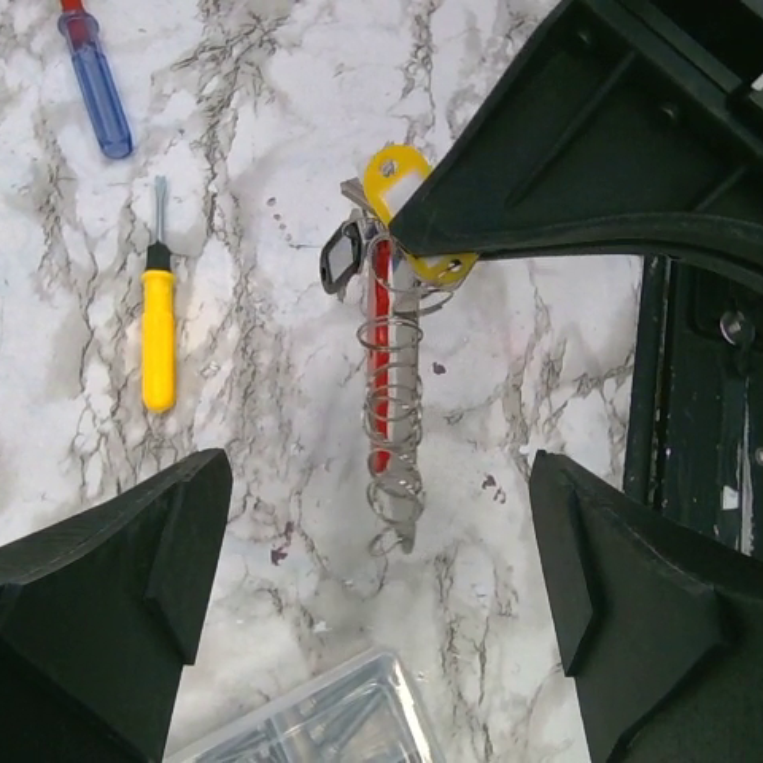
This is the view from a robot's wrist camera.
To tap the blue-and-red screwdriver at pixel (78, 24) on the edge farthest from the gripper, which edge should the gripper aim for, left or right as seen by the camera?
left
Towing the blue-and-red screwdriver at pixel (78, 24) and the yellow key tag at pixel (396, 170) away from the lens together, is the blue-and-red screwdriver at pixel (78, 24) the trailing one?
no
If the yellow-handled screwdriver at pixel (159, 318) is to end up where the yellow key tag at pixel (396, 170) is now, must it go left or right in the camera view?
right
Which side of the frame should the arm head for if it wants to avoid the blue-and-red screwdriver at pixel (78, 24): left or right?
right
First claim: the yellow key tag at pixel (396, 170) is nearer the camera than the blue-and-red screwdriver at pixel (78, 24). Second claim: the blue-and-red screwdriver at pixel (78, 24) is nearer the camera than the yellow key tag at pixel (396, 170). Which is false, the second claim or the first claim?
the second claim
